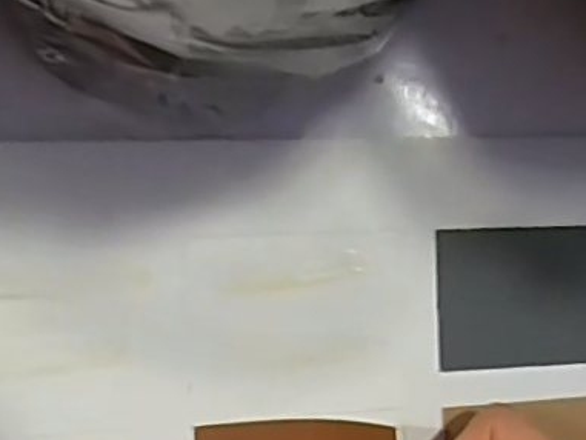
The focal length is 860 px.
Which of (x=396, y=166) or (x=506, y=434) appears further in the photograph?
(x=396, y=166)

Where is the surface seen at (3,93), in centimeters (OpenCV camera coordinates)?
(-8.8, -3.8, 28.4)

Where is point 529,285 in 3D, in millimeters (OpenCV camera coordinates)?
(81, 22, 289)

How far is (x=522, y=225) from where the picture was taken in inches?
11.38

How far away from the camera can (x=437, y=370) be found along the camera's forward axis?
28.3cm

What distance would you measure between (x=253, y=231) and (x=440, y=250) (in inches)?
2.46

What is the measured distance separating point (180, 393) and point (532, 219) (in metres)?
0.131

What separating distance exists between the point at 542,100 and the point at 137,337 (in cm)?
15.6

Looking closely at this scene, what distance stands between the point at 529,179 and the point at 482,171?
0.017m

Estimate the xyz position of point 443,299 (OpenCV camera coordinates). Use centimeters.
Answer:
(5.1, 2.6, 28.5)

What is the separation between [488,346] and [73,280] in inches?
5.34

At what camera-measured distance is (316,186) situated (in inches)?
11.16

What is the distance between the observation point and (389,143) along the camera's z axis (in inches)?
11.33

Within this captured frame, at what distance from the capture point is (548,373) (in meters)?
0.287

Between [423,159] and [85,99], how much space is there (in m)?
0.109

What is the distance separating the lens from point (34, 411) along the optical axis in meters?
0.270

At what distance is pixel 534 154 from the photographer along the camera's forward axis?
292 mm

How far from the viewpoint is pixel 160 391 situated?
275mm

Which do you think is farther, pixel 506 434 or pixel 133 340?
pixel 133 340

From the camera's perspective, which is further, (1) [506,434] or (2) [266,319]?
(2) [266,319]

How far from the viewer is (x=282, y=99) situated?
0.945ft
